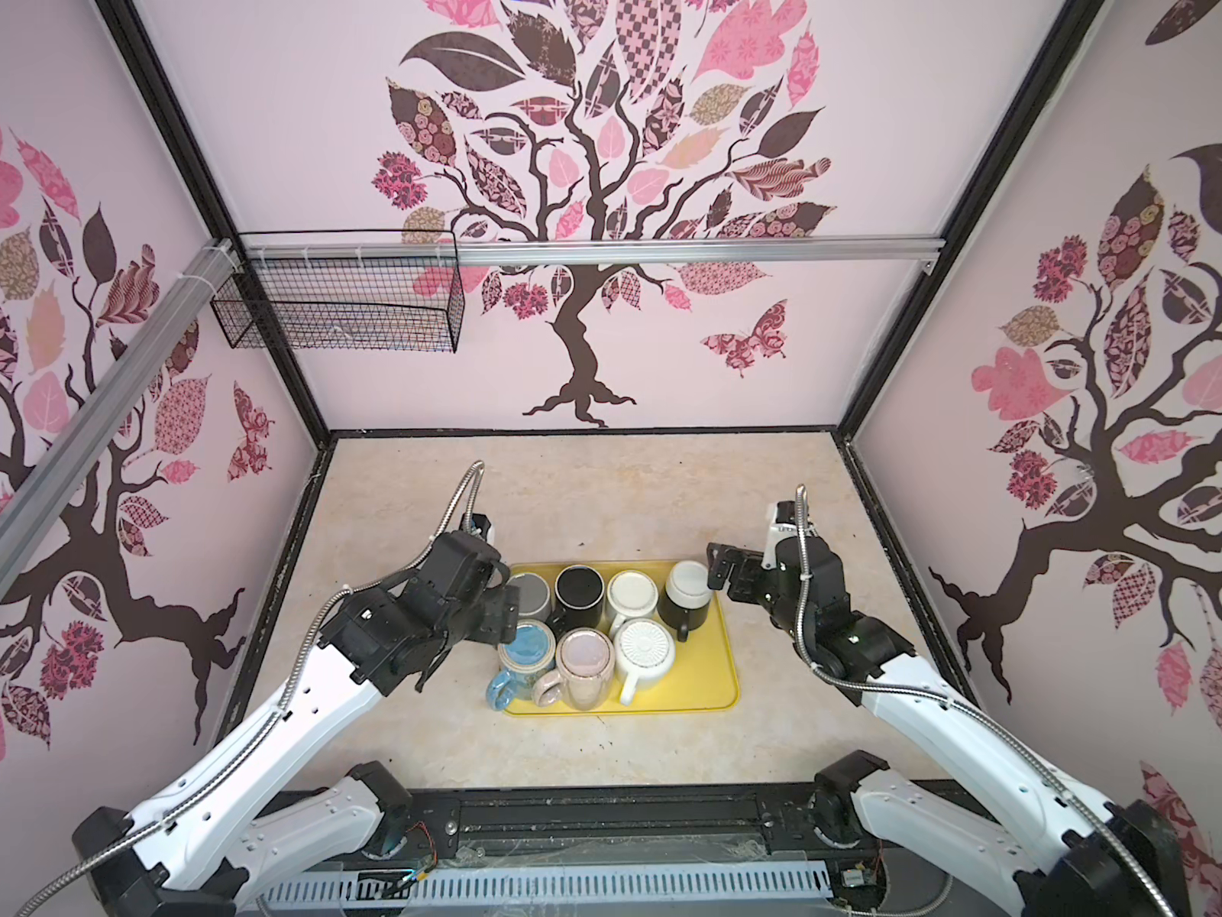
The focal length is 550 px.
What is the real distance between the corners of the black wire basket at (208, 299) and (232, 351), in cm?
8.2
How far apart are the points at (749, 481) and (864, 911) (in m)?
0.715
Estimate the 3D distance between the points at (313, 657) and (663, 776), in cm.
55.6
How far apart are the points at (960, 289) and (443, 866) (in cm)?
120.7
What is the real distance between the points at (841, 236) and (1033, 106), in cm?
27.2
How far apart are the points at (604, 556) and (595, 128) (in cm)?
69.0
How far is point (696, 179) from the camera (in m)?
0.879
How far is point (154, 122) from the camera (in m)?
0.760
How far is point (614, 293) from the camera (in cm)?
104.5
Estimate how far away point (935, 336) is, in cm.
102.8
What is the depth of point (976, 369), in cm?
90.6
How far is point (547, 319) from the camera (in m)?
1.080
